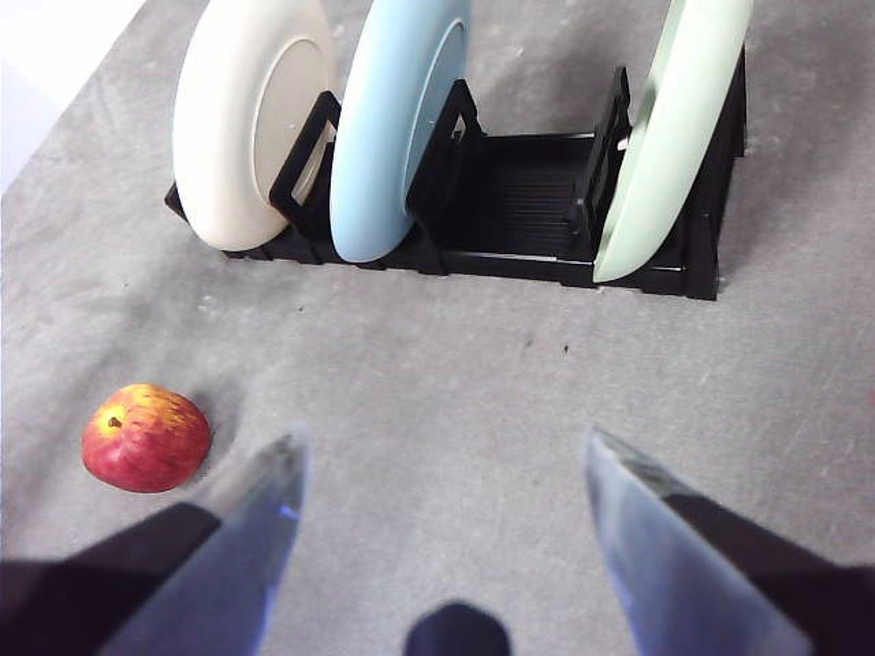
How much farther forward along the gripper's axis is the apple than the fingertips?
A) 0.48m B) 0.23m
B) 0.23m
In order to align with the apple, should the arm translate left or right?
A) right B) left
B) left
